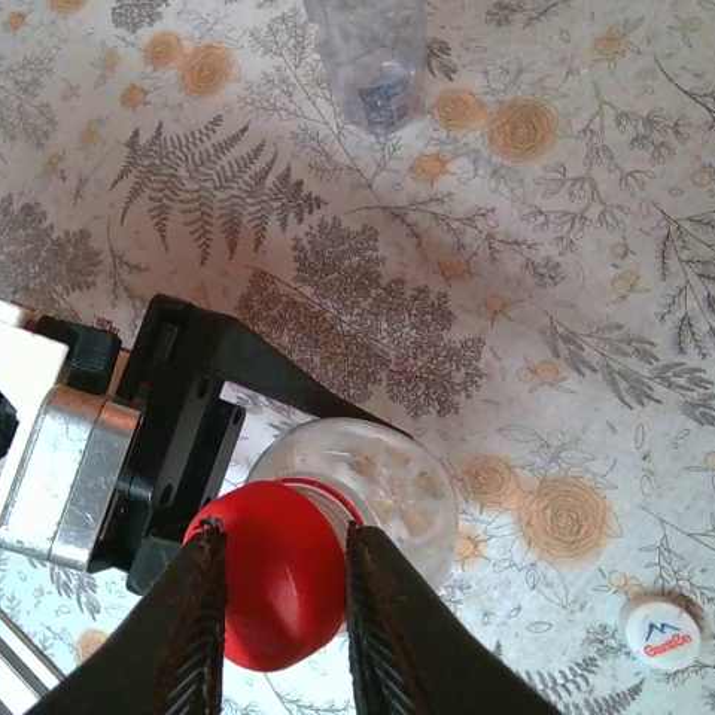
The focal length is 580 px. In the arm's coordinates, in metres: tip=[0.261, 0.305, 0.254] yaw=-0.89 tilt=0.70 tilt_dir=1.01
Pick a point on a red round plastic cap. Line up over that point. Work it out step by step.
Red round plastic cap: pixel (280, 589)
Going straight down, the gripper lands at: (286, 557)
Error right in the image: about -0.001 m
Error up in the image: about -0.004 m
Image right, in the arm's axes = (cos(yaw), sin(yaw)) = (cos(-0.89), sin(-0.89)) = (0.629, -0.777)
Image up, in the arm's axes = (-sin(yaw), cos(yaw)) = (0.777, 0.629)
Move = error right * image right + error up * image up = -0.001 * (0.629, -0.777) + (-0.004) * (0.777, 0.629) = (-0.004, -0.002) m
Target = tip + move = (0.261, 0.305) + (-0.004, -0.002) = (0.257, 0.303) m
Distance to move = sqrt((-0.004)^2 + (-0.002)^2) = 0.004 m
Lined up to begin with (within 0.02 m)? 0.004 < 0.02, so yes
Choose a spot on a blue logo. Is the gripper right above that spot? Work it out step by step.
Blue logo: pixel (662, 630)
Going straight down, the gripper lands at: (286, 557)
Error right in the image: about 0.120 m
Error up in the image: about -0.063 m
Image right, in the arm's axes = (cos(yaw), sin(yaw)) = (cos(-0.89), sin(-0.89)) = (0.629, -0.777)
Image up, in the arm's axes = (-sin(yaw), cos(yaw)) = (0.777, 0.629)
Move = error right * image right + error up * image up = 0.120 * (0.629, -0.777) + (-0.063) * (0.777, 0.629) = (0.027, -0.133) m
Target = tip + move = (0.261, 0.305) + (0.027, -0.133) = (0.288, 0.172) m
Distance to move = sqrt(0.027^2 + (-0.133)^2) = 0.136 m
Lined up (within 0.02 m)? 0.136 >= 0.02, so no
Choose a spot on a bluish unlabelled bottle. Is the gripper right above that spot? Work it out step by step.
Bluish unlabelled bottle: pixel (370, 60)
Going straight down, the gripper lands at: (286, 557)
Error right in the image: about 0.003 m
Error up in the image: about 0.215 m
Image right, in the arm's axes = (cos(yaw), sin(yaw)) = (cos(-0.89), sin(-0.89)) = (0.629, -0.777)
Image up, in the arm's axes = (-sin(yaw), cos(yaw)) = (0.777, 0.629)
Move = error right * image right + error up * image up = 0.003 * (0.629, -0.777) + 0.215 * (0.777, 0.629) = (0.169, 0.133) m
Target = tip + move = (0.261, 0.305) + (0.169, 0.133) = (0.430, 0.438) m
Distance to move = sqrt(0.169^2 + 0.133^2) = 0.215 m
Lined up (within 0.02 m)? 0.215 >= 0.02, so no
